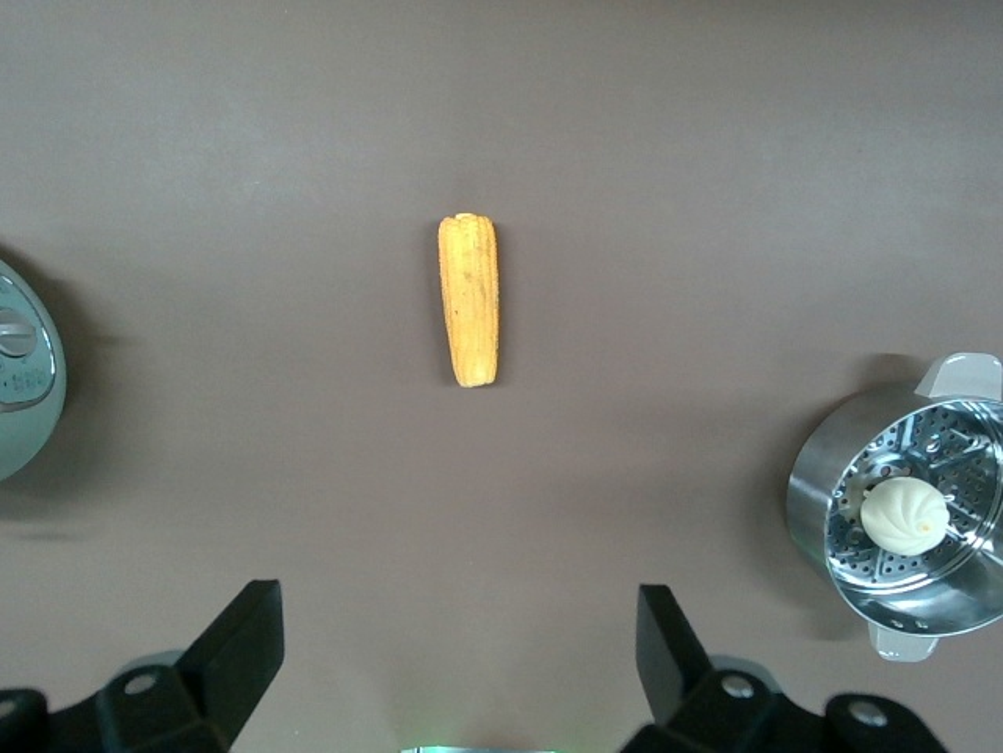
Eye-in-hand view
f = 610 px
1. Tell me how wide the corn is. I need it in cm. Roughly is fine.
Approximately 5 centimetres
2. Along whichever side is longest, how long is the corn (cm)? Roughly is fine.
Approximately 15 centimetres
